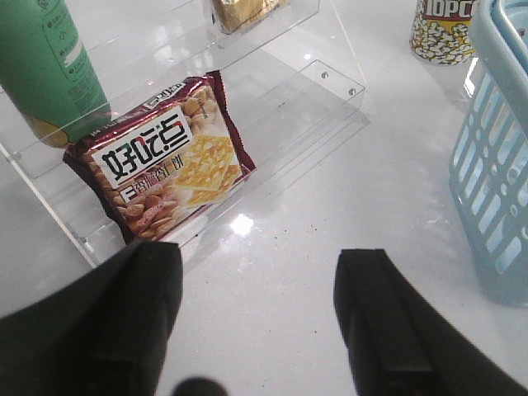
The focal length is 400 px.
Work out the camera-relative left/right, up/down and forward/back move that takes the red snack bag at 167,160 to the spot where the green bottle at 48,77 is. [mm] Use signs: + is left and up and forward. Return JSON.
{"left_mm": 71, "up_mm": 56, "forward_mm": -57}
Is the 64 mm finger gap wide enough to fit the red snack bag at 167,160? Return JSON.
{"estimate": false}
